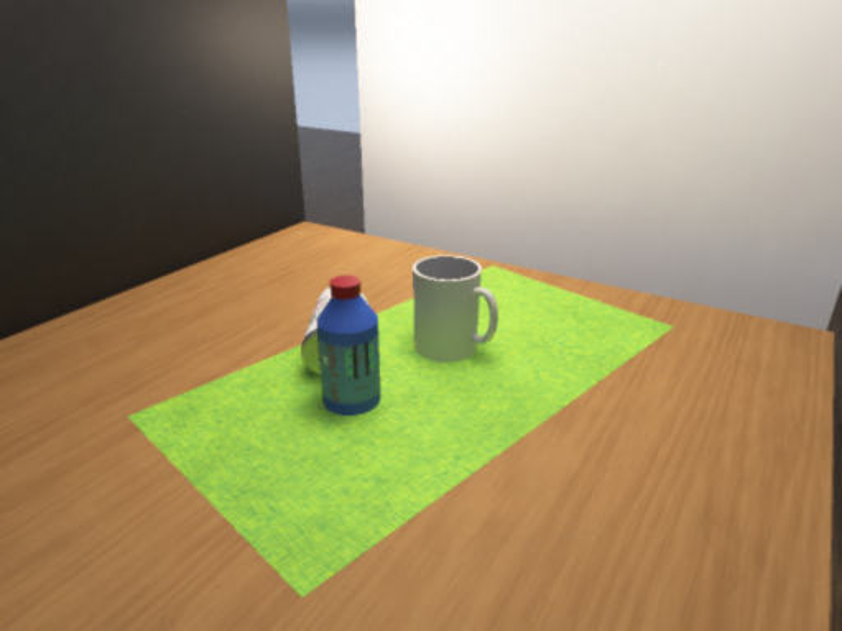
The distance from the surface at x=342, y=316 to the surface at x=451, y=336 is 0.165m.
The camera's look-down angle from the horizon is 26 degrees.
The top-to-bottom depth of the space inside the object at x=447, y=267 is 0.102m.
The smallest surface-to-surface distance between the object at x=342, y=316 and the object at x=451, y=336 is 0.085m.
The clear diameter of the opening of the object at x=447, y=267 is 0.073m.
